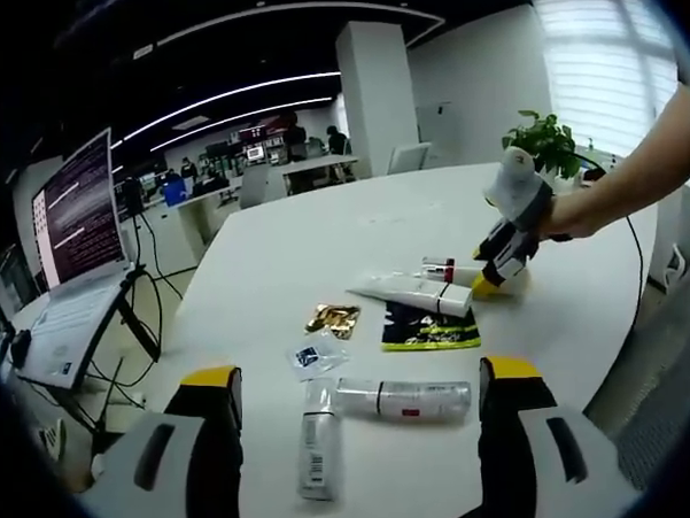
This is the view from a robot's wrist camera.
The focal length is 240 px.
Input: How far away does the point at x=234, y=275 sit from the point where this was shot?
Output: 50.4 cm.
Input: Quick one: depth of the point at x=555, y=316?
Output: 23.2 cm.
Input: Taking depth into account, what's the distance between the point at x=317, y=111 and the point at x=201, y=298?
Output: 607.8 cm.
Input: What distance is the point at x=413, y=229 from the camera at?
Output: 55.4 cm.
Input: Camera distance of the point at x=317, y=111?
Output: 522.4 cm.
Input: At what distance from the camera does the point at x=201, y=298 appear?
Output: 43.8 cm.
